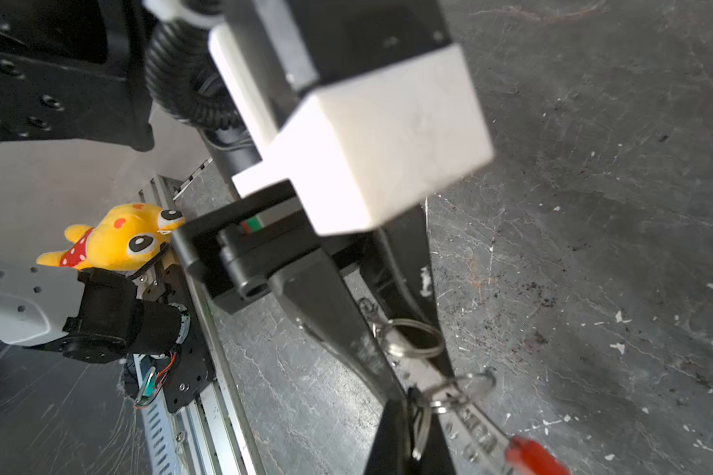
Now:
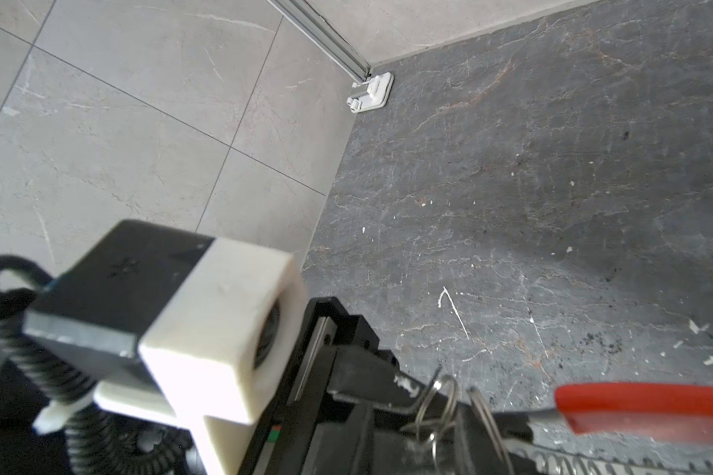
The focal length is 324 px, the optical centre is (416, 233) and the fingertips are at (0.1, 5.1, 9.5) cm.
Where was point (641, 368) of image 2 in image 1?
[559, 326]
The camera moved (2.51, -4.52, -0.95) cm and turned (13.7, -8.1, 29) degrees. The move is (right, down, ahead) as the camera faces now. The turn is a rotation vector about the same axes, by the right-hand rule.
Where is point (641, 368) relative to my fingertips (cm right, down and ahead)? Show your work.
Match in image 1: (559, 326)
Lens distortion: small
Corrected for the turn = (559, 326) rotated by (-13.7, 8.1, -29) degrees = (684, 315)
Parallax in y = 315 - 368 = -53 px
Pixels from centre = 315 - 233 = 82 px
Depth = (focal length · move down - pixels from centre · move ahead) / parallax = (324 · (-4.52) - 82 · (-0.95)) / (-53) = (-1464.48 - (-77.9)) / (-53) = -1386.58 / (-53) = 26.2 cm
Right of the camera ≈ 18.2 cm
Down from the camera ≈ 10.3 cm
From the fingertips = (right, down, depth) - fingertips = (18.2, 10.3, 26.2) - (0.1, 5.1, 9.5) = (18.1, 5.2, 16.7) cm
If I closed now, would that point be between the fingertips? no
